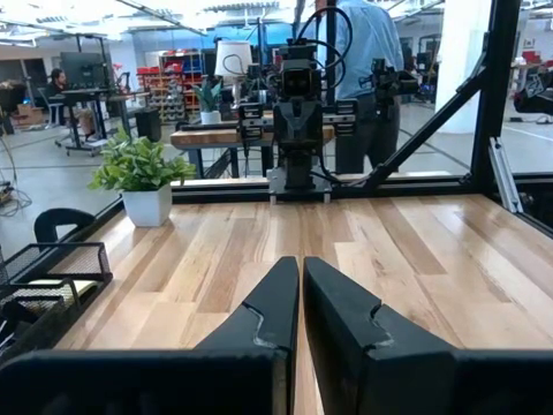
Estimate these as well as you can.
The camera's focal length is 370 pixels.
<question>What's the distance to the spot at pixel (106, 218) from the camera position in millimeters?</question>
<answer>706 millimeters</answer>
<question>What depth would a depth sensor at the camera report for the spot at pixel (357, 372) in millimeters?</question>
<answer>63 millimeters</answer>
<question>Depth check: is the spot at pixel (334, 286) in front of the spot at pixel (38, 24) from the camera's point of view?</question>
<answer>yes</answer>
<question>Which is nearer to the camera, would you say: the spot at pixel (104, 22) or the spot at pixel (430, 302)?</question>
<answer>the spot at pixel (430, 302)</answer>
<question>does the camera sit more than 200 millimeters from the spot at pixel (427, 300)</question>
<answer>yes</answer>
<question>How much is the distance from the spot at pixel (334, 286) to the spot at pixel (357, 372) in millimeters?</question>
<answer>24 millimeters</answer>
